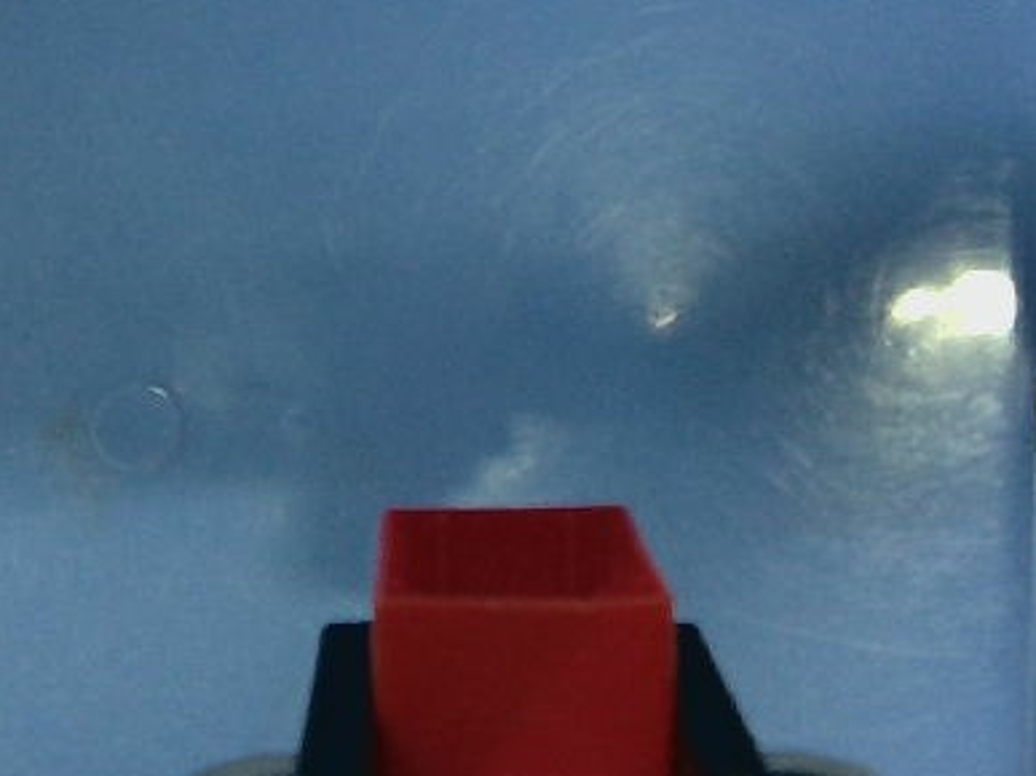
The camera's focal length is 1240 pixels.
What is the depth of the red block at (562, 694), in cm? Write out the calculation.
True size ~ 3.2 cm
Edges: (376, 694), (673, 694)
Size in the image = 673 - 376 = 297 px
Distance = focal length * true size / size in the image = 1240 * 3.2 / 297 = 13.4 cm
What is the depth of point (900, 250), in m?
0.23
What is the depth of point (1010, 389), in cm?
24.0
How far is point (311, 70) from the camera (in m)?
0.22
